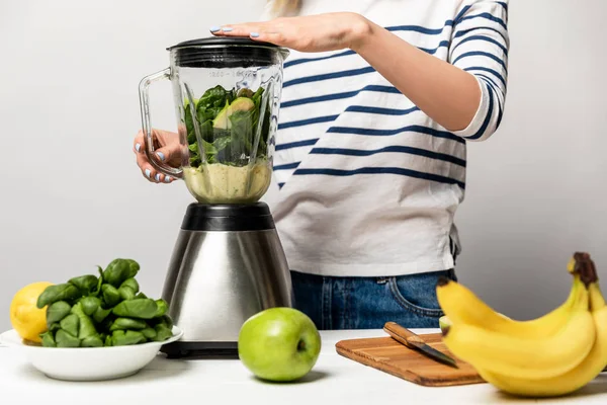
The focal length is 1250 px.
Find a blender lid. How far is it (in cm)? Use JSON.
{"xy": [227, 53], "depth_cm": 151.3}
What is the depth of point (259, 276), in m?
1.510
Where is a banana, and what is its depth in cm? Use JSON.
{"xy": [528, 348], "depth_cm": 126.0}
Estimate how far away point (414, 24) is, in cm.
185.1
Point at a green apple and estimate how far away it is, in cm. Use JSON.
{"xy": [279, 344], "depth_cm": 134.8}
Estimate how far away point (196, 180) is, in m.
1.567
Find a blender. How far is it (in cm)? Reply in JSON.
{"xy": [222, 191], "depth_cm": 154.9}
